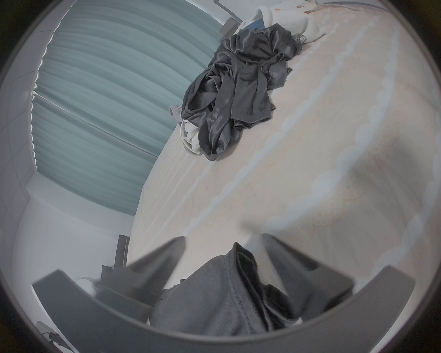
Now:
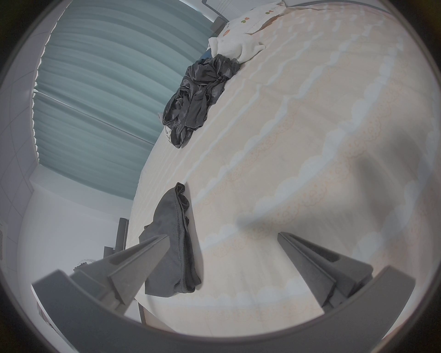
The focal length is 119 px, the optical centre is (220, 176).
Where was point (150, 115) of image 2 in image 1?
[154, 124]
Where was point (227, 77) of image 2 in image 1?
[287, 56]
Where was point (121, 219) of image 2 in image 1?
[121, 236]
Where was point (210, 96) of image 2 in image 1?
[270, 77]
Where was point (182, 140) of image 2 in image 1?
[223, 146]
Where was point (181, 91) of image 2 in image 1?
[217, 66]
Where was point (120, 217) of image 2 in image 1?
[119, 234]
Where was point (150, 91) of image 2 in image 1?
[155, 98]
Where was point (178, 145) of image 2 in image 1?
[213, 156]
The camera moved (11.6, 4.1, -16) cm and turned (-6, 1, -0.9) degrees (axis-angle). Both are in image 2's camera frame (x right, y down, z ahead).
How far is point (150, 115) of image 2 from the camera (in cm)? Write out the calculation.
Same point in image 1: (154, 124)
Lens distortion: too large to triangulate
Estimated depth ≈ 130.4 cm
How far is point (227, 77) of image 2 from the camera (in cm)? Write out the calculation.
Same point in image 1: (287, 56)
Lens distortion: too large to triangulate
Estimated depth ≈ 29.3 cm
